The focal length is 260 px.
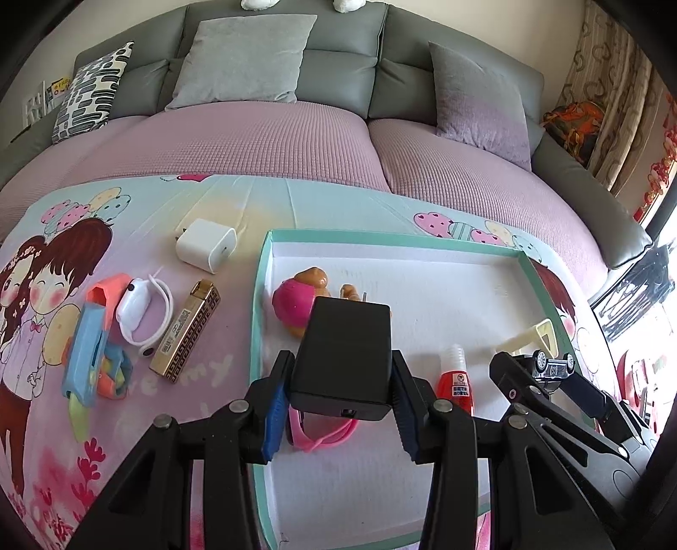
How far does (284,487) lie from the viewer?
122mm

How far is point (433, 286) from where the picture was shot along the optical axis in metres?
0.23

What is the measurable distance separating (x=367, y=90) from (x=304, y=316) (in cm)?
87.2

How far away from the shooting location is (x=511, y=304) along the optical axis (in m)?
0.24

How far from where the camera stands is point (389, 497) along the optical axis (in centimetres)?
12.5

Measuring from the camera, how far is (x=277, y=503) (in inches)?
4.52

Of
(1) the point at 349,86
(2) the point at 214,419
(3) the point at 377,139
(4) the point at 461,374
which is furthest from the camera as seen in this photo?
(1) the point at 349,86

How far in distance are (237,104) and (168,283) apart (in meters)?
0.59

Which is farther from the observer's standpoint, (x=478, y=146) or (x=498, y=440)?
(x=478, y=146)

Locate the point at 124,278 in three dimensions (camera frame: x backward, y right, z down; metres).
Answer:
(-0.155, -0.169, -0.010)

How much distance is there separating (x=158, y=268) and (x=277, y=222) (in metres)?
0.13

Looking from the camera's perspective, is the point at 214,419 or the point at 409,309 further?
the point at 409,309

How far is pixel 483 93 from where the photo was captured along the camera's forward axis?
1.794 ft

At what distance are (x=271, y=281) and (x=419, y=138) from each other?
57.9 cm

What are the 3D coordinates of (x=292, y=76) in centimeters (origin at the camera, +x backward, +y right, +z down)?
(-55.1, -13.0, -61.8)

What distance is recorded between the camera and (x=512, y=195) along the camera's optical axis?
44.7cm

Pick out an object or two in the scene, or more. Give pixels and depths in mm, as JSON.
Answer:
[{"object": "black charger", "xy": [343, 358], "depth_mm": 104}, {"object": "printed sheet", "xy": [139, 212], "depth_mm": 236}, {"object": "tray", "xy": [423, 248], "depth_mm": 239}]

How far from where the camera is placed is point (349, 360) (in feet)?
0.34
